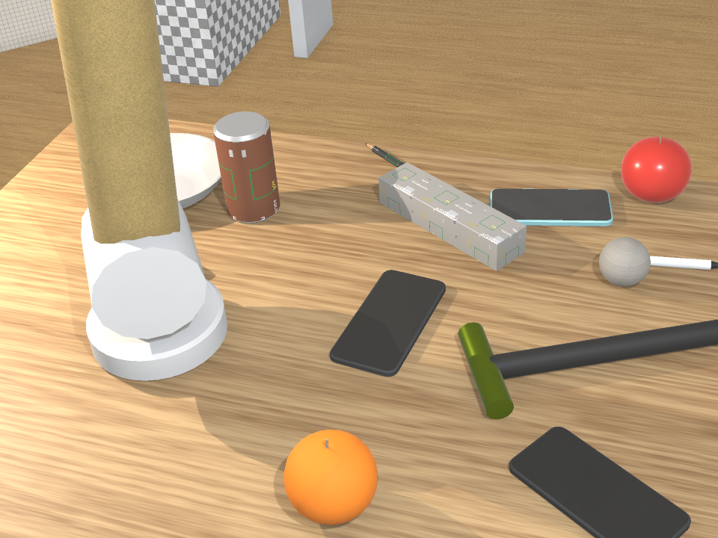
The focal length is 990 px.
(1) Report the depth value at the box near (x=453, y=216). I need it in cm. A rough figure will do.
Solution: 113 cm
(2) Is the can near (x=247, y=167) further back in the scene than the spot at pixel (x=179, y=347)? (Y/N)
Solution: Y
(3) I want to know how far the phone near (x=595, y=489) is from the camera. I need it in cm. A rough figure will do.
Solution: 85 cm
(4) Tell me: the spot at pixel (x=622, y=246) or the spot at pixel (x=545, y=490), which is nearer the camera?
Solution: the spot at pixel (x=545, y=490)
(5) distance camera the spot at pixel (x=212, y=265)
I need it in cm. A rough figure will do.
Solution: 114 cm
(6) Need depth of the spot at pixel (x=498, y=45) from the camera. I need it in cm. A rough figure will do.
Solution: 342 cm
